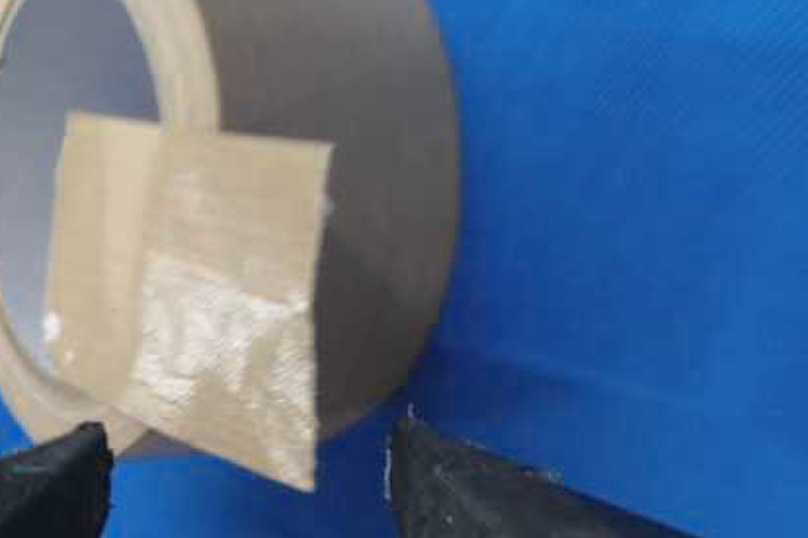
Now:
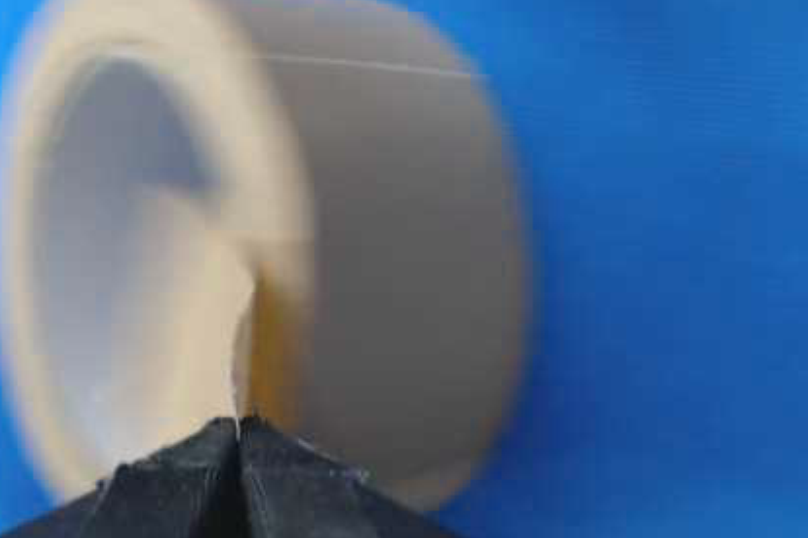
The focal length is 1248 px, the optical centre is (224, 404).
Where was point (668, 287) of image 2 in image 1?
[592, 182]
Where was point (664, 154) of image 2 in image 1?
[589, 50]
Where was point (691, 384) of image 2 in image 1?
[613, 278]
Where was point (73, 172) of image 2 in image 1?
[30, 91]
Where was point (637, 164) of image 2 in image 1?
[564, 62]
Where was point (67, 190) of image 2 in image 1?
[24, 109]
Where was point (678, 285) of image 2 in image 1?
[601, 180]
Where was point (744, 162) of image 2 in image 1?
[662, 53]
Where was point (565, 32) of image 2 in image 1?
out of view
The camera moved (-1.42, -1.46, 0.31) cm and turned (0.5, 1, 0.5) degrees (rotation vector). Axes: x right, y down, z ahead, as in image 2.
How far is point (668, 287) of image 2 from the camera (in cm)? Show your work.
Match in image 1: (592, 182)
Lens distortion: small
Without the rotation = (592, 182) rotated by (-0.5, -1, -0.5) degrees = (566, 191)
Disparity in x = 566 − 668 = -102 px
Pixels from centre = 566 − 224 = 342 px
Depth = (focal length × move right − pixels from centre × move ahead) / disparity = (1248 × (-1.42) − 342 × 0.31) / (-102) = (-1772.16 − 106.02) / (-102) = -1878.18 / (-102) = 18.4 cm
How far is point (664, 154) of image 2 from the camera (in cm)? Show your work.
Match in image 1: (589, 50)
Lens distortion: small
Without the rotation = (589, 50) rotated by (-0.5, -1, -0.5) degrees = (562, 60)
Disparity in x = 562 − 664 = -102 px
Pixels from centre = 562 − 224 = 338 px
Depth = (focal length × move right − pixels from centre × move ahead) / disparity = (1248 × (-1.42) − 338 × 0.31) / (-102) = (-1772.16 − 104.78) / (-102) = -1876.94 / (-102) = 18.4 cm
